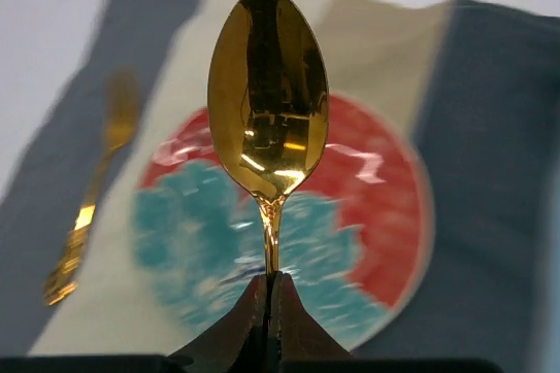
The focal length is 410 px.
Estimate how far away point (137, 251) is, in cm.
29.8
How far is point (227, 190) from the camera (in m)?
0.319
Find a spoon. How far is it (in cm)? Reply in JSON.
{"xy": [267, 91], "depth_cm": 13.3}
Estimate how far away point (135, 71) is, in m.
0.368
